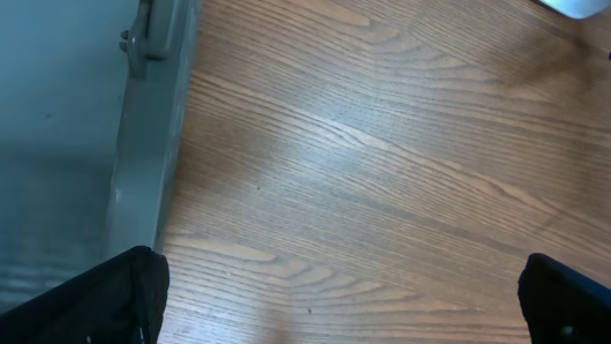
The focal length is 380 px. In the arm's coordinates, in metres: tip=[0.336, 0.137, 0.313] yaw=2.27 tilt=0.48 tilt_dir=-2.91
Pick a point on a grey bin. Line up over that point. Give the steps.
Grey bin: at (78, 102)
Where the gripper would land: (271, 160)
Error right in the image ≈ -0.185 m
Error up in the image ≈ 0.059 m
Image right, in the arm's axes = (cos(yaw), sin(yaw)) = (cos(2.27), sin(2.27)) = (-0.644, 0.765)
Image up, in the arm's axes = (-sin(yaw), cos(yaw)) = (-0.765, -0.644)
Move = error right × image right + error up × image up = -0.185 × (-0.644, 0.765) + 0.059 × (-0.765, -0.644) = (0.074, -0.180) m
Target = tip + move = (0.336, 0.137) + (0.074, -0.180) = (0.410, -0.043) m
Length of the move = √(0.074² + (-0.180)²) = 0.195 m
Lined up before the move (within 0.02 m)? 0.195 ≥ 0.02, so no
